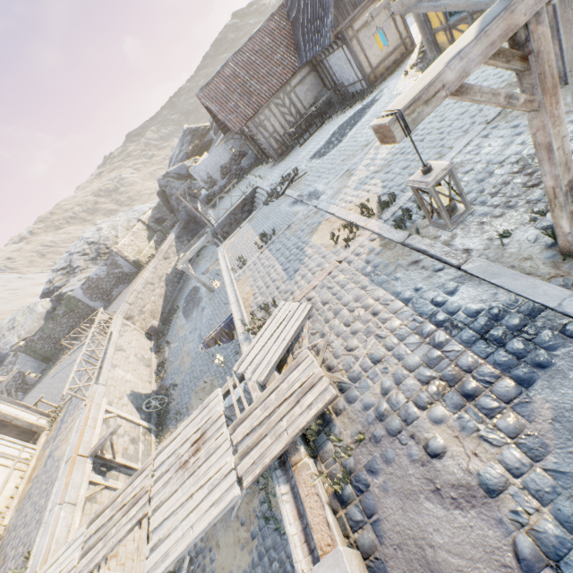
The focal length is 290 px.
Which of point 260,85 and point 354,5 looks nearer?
point 354,5

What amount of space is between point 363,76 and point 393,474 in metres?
17.3

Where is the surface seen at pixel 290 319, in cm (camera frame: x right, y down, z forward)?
(9, 74, 650)

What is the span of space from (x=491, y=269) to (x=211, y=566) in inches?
390

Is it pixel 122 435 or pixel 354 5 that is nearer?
pixel 122 435

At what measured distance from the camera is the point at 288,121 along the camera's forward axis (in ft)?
59.2

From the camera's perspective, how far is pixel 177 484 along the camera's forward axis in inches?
206

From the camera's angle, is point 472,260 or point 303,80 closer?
point 472,260

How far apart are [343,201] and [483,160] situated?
3745mm

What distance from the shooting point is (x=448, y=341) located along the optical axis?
3941 mm

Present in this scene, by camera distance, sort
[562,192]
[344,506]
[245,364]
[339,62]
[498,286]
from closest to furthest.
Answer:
[562,192]
[344,506]
[498,286]
[245,364]
[339,62]

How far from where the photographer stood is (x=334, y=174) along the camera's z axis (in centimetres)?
1077

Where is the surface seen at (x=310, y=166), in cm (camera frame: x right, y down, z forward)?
(112, -566, 1348)

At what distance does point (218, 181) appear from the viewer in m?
24.5

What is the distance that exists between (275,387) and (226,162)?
22782 millimetres

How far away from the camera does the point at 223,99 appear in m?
17.9

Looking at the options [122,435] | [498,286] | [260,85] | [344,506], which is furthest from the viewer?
[260,85]

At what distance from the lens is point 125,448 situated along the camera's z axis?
1163 cm

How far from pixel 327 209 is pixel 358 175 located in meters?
1.58

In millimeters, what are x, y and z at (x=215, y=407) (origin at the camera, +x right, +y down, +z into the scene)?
(-1496, 2551, 6023)

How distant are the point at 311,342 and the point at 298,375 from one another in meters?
0.89

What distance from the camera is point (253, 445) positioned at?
466 cm

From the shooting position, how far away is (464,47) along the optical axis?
210 cm
